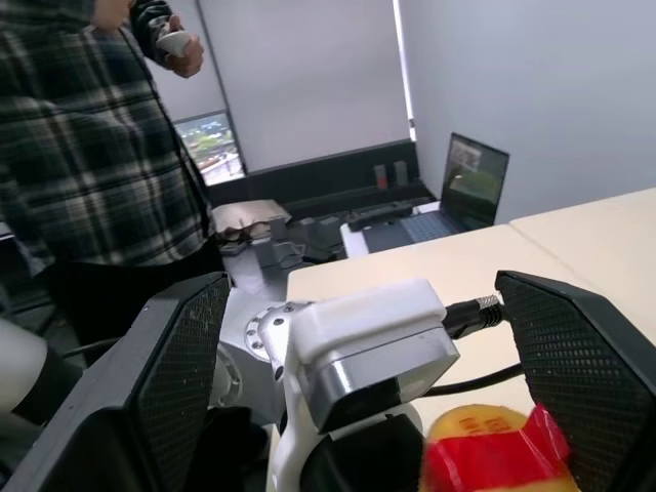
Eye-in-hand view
Could you estimate how far point x=511, y=303 is from the camera?
A. 18.9 cm B. 9.8 cm C. 5.1 cm
B. 9.8 cm
Now determine: point x=153, y=207 or point x=388, y=370, which is farther from the camera?
A. point x=388, y=370 B. point x=153, y=207
B. point x=153, y=207
For this image, is point x=157, y=309 less than 4 cm away from the camera?
A. No B. Yes
A. No
Depth-wise, which is further back, point x=118, y=267 or point x=197, y=171?
A. point x=197, y=171 B. point x=118, y=267
A. point x=197, y=171
From this vantage point, how far off is point x=117, y=79?
A. 35.9 cm B. 120.0 cm C. 19.7 cm D. 65.7 cm
D. 65.7 cm
In three-dimensional space, how far apart are point x=157, y=309 and point x=153, y=207?
A. 68.5 cm B. 170.3 cm C. 43.4 cm D. 108.0 cm
A. 68.5 cm
